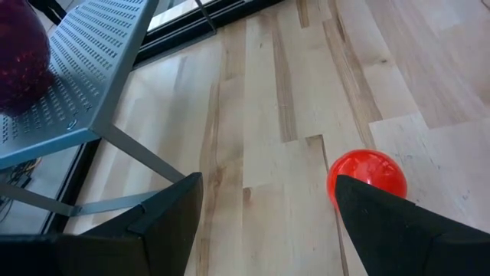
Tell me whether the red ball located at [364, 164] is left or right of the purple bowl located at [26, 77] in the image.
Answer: right
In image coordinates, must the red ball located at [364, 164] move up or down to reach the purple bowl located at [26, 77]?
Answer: up
